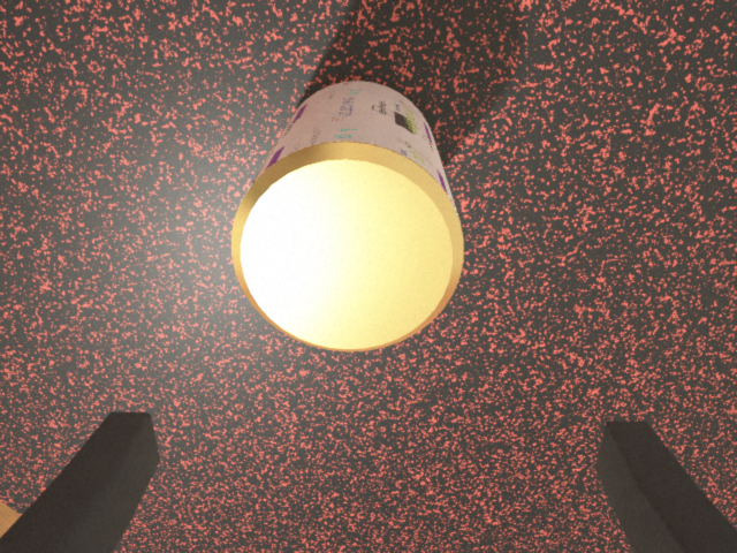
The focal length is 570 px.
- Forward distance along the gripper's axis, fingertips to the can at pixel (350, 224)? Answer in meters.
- I'd say 0.075 m.
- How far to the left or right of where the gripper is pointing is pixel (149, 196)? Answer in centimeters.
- It comes to 11.6 cm to the left.
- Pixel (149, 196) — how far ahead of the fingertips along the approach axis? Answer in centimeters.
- Still 18.6 cm.
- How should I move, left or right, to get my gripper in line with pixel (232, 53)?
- The answer is left.
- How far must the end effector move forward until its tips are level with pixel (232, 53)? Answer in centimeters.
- Approx. 18.4 cm.
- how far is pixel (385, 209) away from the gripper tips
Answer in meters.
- Pixel (385, 209) is 0.078 m away.
